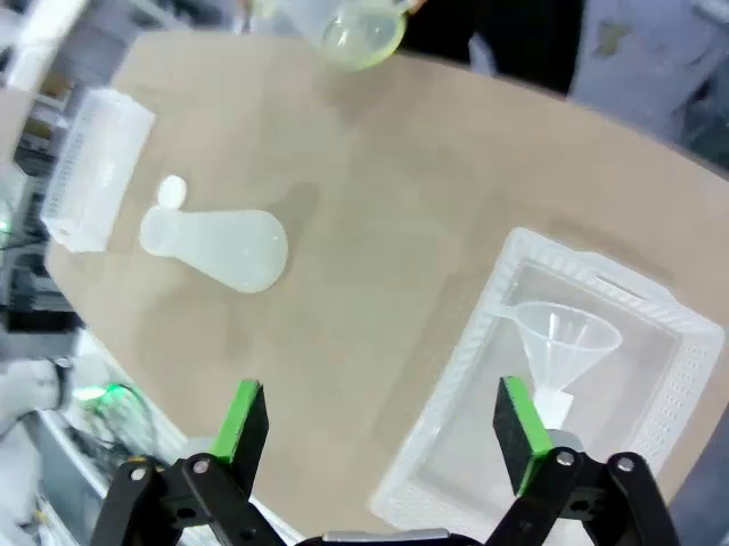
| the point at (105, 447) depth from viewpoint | 0.78 m |
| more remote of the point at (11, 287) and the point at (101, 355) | the point at (11, 287) |
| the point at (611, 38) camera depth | 1.14 m |
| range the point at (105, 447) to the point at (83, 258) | 0.45 m |
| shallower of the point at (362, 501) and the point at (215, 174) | the point at (362, 501) |
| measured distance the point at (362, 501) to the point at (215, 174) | 0.47 m |
